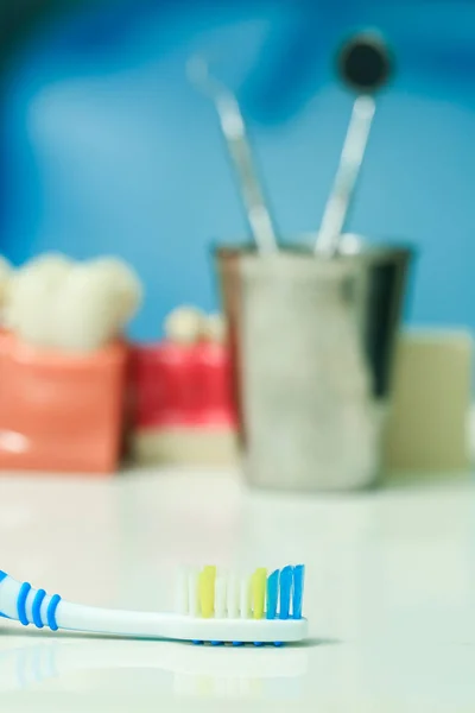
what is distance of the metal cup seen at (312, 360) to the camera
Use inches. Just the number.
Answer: 23.8
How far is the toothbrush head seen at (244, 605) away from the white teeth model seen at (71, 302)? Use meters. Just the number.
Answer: 0.193
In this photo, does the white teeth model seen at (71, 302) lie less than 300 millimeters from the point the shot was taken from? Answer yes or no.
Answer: no
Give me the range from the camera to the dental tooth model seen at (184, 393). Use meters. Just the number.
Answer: 0.652
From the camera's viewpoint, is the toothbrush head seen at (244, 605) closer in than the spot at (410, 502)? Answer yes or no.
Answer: yes
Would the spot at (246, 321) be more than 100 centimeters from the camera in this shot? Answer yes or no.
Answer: no
